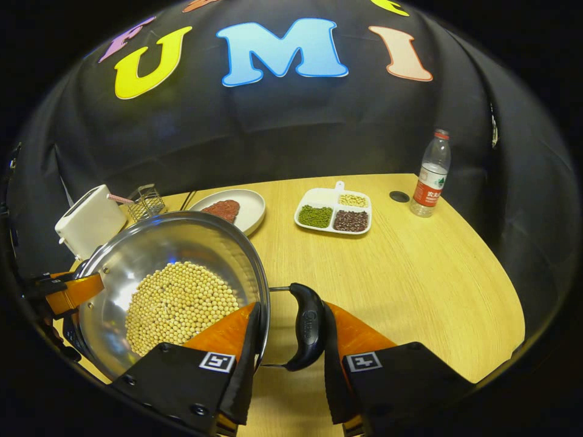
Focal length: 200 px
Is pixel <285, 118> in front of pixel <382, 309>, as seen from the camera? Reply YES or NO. NO
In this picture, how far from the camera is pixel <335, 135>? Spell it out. fifty-five centimetres
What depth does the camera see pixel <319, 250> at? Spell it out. thirty-six centimetres
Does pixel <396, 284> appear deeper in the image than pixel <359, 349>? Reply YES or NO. YES
